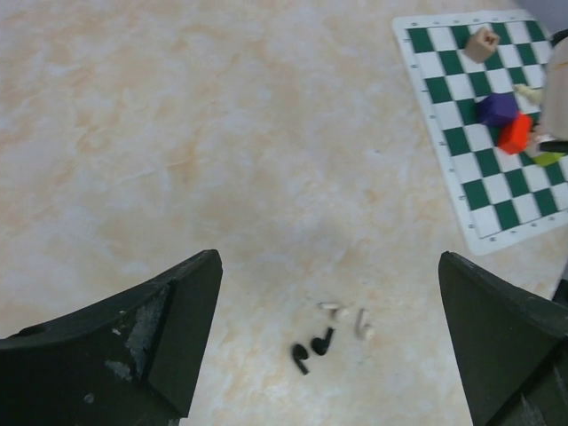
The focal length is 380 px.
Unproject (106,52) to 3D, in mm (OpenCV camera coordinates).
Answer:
(-179, -163, 410)

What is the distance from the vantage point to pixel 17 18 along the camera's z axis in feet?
1.306

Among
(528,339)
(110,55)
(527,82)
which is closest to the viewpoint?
(528,339)

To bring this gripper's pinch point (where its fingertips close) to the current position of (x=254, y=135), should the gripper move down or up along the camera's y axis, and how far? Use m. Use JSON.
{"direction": "up", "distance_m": 0.104}

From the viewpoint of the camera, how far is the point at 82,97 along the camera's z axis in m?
0.396

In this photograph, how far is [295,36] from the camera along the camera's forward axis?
46.3 cm

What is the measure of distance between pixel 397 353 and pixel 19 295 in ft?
1.189

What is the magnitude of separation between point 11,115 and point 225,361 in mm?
302

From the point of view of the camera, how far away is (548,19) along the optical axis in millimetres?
590

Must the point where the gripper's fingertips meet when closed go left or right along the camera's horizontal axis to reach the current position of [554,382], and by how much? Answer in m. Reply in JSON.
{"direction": "right", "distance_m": 0.034}

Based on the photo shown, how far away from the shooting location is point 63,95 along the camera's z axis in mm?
392

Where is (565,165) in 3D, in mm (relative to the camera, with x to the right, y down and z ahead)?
(414, -70, 517)

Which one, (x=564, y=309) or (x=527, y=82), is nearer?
(x=564, y=309)

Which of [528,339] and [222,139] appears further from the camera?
[222,139]

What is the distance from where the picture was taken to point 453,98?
0.496m

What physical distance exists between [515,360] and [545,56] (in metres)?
0.655

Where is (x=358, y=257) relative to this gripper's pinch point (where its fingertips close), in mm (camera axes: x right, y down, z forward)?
(67, 31, 274)

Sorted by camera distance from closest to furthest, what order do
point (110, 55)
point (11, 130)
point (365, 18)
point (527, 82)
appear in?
point (11, 130) → point (110, 55) → point (365, 18) → point (527, 82)

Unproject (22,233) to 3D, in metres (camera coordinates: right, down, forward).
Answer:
(-0.228, 0.018, 0.361)

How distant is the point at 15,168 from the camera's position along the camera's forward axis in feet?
1.215

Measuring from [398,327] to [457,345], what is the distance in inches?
12.36

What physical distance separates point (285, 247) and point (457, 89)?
32.6 centimetres

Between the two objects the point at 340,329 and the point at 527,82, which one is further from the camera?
the point at 527,82

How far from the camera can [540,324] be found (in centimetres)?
7.4

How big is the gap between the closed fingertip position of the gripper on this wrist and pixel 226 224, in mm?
262

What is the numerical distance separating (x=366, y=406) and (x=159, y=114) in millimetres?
370

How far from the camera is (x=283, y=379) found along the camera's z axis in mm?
380
